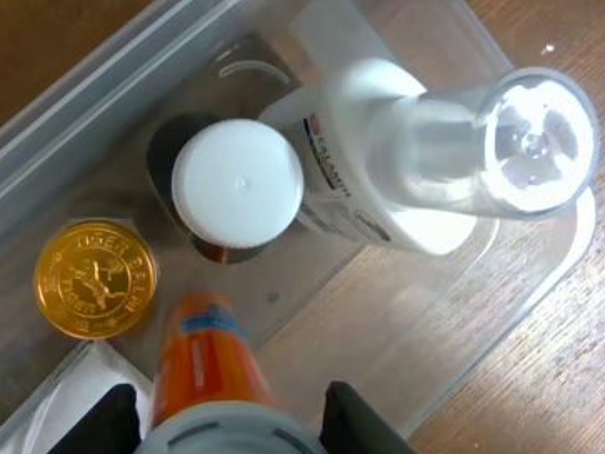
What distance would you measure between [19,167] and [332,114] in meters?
0.089

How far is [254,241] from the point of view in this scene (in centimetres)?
12.5

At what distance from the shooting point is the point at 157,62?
15.7cm

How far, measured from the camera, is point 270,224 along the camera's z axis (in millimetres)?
125

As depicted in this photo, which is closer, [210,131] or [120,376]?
[210,131]

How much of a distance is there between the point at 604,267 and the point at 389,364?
0.126m

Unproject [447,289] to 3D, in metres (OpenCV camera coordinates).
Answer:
(0.069, 0.030, 0.274)

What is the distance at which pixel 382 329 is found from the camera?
0.266 meters

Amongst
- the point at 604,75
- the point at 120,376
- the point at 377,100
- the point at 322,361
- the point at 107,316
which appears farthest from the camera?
the point at 604,75

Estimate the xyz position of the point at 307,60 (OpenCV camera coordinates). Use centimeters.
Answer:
(0.2, -7.6, 24.8)

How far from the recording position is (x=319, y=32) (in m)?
0.207

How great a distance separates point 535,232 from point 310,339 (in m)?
0.127

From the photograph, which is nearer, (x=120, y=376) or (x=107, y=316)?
(x=107, y=316)

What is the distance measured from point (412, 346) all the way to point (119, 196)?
0.156 metres

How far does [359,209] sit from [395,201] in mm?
19

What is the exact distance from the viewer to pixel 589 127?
0.112 m

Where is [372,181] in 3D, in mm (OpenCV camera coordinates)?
(18, -12, 149)

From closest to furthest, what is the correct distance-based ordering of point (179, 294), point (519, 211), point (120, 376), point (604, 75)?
point (519, 211)
point (120, 376)
point (179, 294)
point (604, 75)

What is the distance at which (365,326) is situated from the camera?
26.3 centimetres

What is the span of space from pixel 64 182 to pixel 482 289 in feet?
0.670

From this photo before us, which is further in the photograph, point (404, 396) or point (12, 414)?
point (404, 396)

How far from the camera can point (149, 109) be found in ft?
0.747

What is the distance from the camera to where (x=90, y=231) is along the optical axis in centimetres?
17.3
